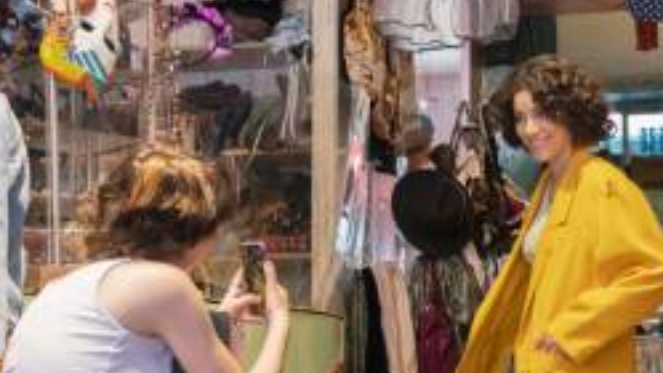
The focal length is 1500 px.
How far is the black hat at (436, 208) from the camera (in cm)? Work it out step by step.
Endpoints: (432, 167), (432, 260)
Real span ~ 26.1 cm
Apparent span = 260 - 167 = 93 px
Depth = focal length * real span / apparent span = 1500 * 26.1 / 93 = 421.0 cm
